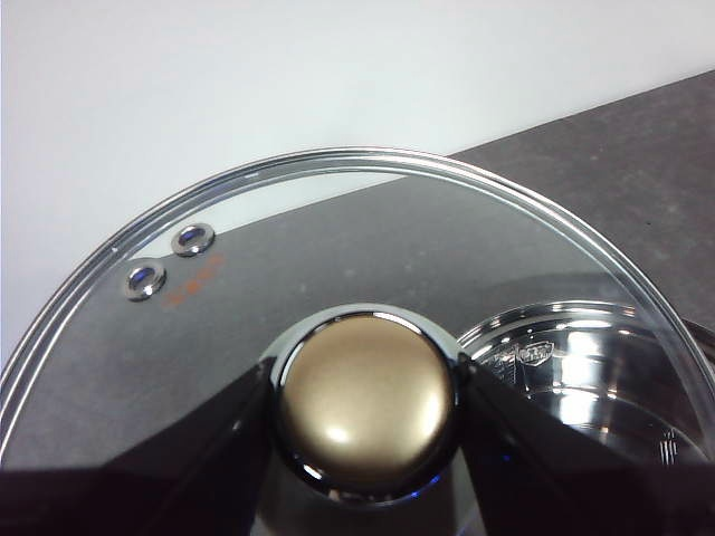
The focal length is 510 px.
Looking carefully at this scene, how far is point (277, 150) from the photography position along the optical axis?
748mm

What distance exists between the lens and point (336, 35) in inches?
26.50

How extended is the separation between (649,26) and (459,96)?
31.3 cm

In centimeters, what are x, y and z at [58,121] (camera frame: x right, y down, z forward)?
(-39.2, -18.9, 65.1)

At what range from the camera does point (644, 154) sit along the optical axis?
743 millimetres

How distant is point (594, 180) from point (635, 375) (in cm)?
46.4

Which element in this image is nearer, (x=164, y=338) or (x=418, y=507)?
(x=418, y=507)

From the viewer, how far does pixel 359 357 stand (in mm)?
112

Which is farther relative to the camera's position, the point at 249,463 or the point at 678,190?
the point at 678,190

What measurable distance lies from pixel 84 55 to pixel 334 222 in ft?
1.211

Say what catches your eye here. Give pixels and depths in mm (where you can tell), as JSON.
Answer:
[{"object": "steamer", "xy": [592, 380], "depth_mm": 342}, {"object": "glass lid", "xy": [335, 256]}]

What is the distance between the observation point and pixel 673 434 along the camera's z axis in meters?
0.316

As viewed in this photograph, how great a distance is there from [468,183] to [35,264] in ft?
2.447

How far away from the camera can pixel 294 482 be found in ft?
0.365

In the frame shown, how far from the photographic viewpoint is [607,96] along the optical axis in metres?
0.844

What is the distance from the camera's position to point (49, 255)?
0.754m

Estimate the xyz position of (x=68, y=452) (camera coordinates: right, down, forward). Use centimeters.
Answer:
(-30.4, 18.8, 52.1)
